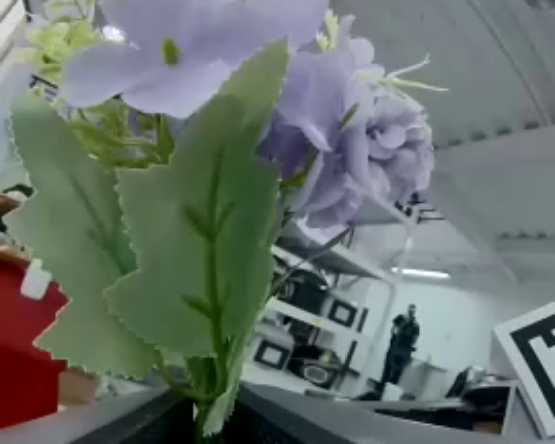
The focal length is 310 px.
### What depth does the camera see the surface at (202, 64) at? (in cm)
Depth: 9.2 centimeters.

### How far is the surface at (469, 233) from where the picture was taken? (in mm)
It's roughly 3772 millimeters from the lens.

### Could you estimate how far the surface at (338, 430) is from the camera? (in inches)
The surface at (338, 430) sits about 3.0 inches away.

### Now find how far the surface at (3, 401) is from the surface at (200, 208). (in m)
~0.543 meters

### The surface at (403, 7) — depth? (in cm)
The surface at (403, 7) sits about 174.6 centimeters away.

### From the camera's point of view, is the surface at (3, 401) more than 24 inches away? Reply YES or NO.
NO

